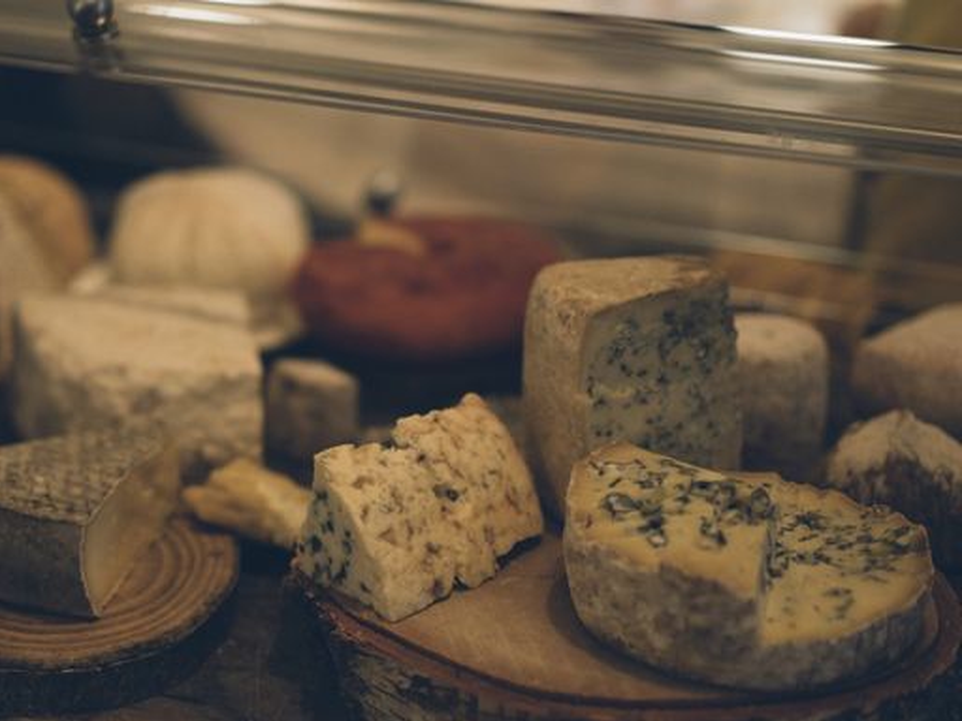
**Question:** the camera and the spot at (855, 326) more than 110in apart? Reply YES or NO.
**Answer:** NO

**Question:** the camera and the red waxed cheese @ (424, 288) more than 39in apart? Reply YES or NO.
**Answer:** YES

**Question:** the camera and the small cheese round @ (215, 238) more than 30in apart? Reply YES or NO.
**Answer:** YES

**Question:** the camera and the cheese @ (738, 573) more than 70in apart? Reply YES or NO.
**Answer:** NO

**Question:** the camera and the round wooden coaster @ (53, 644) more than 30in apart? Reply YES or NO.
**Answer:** YES

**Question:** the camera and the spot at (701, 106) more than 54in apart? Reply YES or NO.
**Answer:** NO

